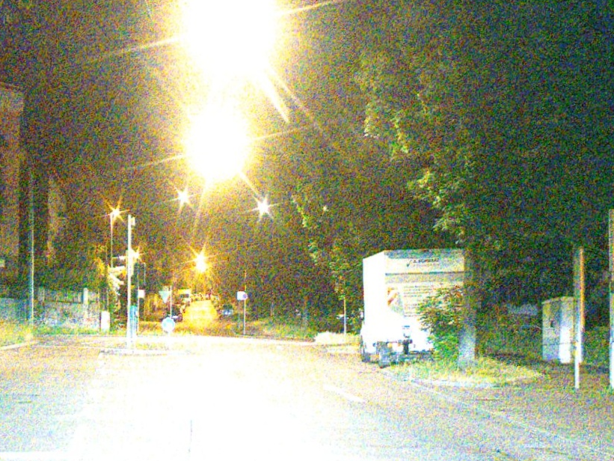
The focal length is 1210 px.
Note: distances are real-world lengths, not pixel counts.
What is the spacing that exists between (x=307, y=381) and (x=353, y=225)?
54.5ft

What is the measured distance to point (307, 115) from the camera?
45373mm

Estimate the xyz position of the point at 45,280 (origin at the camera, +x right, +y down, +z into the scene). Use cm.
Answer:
(-1525, 273, 6959)

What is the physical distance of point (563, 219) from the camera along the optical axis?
89.3 feet

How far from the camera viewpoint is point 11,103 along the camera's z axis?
72.2 metres

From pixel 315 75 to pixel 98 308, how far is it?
3554cm

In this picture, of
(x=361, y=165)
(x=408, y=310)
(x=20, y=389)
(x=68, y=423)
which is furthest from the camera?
(x=361, y=165)

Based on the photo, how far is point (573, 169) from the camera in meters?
25.9

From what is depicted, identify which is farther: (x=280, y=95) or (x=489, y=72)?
(x=280, y=95)

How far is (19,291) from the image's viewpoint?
6760 cm

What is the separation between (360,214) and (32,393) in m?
23.4

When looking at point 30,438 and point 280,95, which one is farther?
point 280,95

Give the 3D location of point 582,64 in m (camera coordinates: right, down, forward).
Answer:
(5.70, -3.26, 25.77)

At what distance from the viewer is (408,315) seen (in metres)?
31.8

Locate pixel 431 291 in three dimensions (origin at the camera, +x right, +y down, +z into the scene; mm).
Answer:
(3258, 1525, 31893)

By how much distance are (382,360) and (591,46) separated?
1153cm

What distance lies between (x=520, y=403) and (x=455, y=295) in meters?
11.1

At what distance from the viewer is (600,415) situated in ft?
59.0

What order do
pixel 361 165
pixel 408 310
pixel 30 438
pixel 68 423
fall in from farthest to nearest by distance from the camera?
pixel 361 165 → pixel 408 310 → pixel 68 423 → pixel 30 438

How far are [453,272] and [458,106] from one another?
6.50 metres

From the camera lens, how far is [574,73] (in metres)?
26.0

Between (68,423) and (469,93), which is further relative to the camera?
(469,93)

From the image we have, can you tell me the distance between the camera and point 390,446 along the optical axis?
45.5ft
